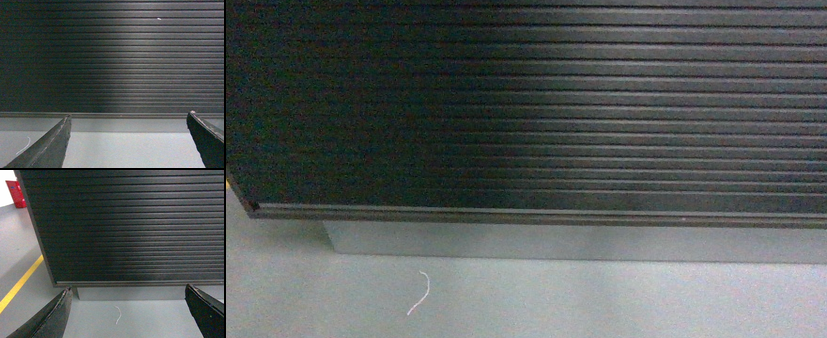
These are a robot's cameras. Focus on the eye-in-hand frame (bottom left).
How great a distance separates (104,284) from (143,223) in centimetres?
34.2

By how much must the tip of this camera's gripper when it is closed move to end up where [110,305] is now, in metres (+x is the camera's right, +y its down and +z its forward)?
(-0.038, 0.231, 0.644)

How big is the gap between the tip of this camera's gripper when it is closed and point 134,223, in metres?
0.438

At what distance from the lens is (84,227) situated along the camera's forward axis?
1.709 ft

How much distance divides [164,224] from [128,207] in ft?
0.468

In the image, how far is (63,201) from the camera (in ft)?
1.585

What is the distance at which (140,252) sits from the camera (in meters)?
0.578

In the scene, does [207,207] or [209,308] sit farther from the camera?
[207,207]

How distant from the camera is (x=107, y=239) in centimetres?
53.2

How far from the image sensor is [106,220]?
498 millimetres

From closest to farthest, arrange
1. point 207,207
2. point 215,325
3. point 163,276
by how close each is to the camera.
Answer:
point 215,325 → point 207,207 → point 163,276

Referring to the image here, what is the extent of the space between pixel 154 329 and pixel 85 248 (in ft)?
1.554

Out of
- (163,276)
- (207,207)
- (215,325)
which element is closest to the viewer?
(215,325)

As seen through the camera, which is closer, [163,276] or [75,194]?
[75,194]

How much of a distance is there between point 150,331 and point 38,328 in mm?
664

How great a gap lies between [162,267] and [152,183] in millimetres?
334

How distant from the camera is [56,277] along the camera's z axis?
26.01 inches

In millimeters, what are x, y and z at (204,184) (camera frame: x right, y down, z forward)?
(294, -241, 462)

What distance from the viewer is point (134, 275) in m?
0.647

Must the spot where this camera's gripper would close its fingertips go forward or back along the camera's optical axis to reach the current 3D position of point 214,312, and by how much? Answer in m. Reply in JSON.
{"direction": "back", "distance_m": 0.027}

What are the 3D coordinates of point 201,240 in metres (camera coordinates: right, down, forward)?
(0.332, -0.067, 0.540)

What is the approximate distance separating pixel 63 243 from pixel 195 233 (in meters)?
0.503

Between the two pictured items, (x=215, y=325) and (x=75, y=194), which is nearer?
(x=215, y=325)

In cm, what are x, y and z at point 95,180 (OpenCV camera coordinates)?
(-6.3, -25.0, 45.3)

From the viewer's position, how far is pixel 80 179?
1.480 feet

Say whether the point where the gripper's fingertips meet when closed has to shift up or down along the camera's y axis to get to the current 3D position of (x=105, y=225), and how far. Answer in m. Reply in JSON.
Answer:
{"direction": "up", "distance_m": 0.136}

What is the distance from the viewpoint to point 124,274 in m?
0.638
